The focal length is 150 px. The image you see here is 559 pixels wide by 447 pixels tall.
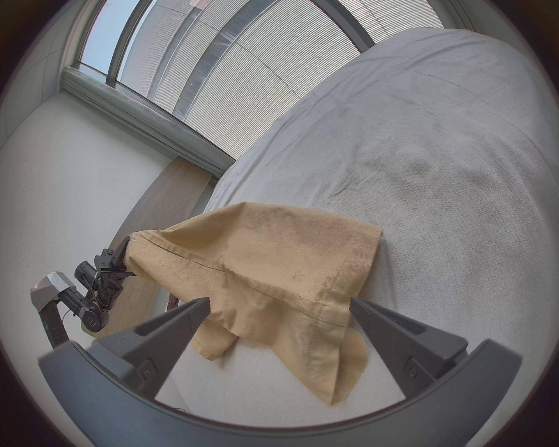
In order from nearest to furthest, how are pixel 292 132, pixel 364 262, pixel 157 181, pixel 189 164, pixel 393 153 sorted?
pixel 364 262
pixel 393 153
pixel 292 132
pixel 157 181
pixel 189 164

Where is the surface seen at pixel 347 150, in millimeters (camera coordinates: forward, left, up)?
(221, -113, 120)

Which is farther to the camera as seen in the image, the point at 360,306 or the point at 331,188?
the point at 331,188

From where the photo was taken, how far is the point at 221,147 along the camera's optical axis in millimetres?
1255

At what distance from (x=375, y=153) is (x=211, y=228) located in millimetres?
273

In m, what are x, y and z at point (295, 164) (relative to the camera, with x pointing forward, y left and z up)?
(0.337, -0.038, 0.138)

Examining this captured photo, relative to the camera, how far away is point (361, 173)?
0.181 metres

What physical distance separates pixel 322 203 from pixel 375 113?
207 millimetres

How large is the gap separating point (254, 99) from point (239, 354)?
136.4 cm

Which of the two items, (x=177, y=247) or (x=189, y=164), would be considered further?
(x=189, y=164)

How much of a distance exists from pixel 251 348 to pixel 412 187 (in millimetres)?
287

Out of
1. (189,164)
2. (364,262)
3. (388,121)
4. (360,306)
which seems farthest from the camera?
(189,164)

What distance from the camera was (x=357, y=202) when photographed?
0.168 meters

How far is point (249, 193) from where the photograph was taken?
18.83 inches

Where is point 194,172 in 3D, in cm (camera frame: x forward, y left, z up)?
(123.6, 78.1, 46.8)

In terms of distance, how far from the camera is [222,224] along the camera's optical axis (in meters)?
0.239

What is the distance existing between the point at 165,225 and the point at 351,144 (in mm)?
1165

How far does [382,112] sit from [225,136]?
4.331ft

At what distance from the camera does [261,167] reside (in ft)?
1.744

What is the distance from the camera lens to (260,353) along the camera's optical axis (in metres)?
0.164

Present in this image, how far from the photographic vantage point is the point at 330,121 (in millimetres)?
318

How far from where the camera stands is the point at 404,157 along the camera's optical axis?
137mm

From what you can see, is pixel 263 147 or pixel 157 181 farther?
pixel 157 181
